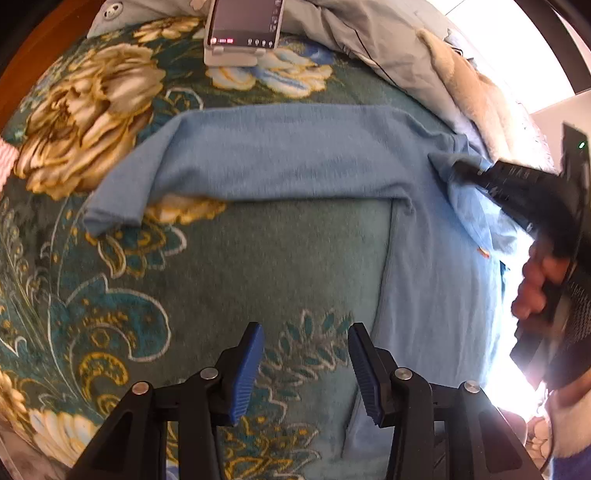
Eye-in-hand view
How far back from the lens is the spot at 431,77 (cm)? Use a full sentence.
As far as I can tell, the spot at 431,77 is 26.2 centimetres from the camera.
Is the spot at 295,335 more remote from the camera than the spot at 487,289?
No.
Along the viewing direction, how far away is the spot at 381,214 (cm)? Use a full sentence.
Relative to the camera, the spot at 381,214 sits at a depth of 24.0 centimetres.
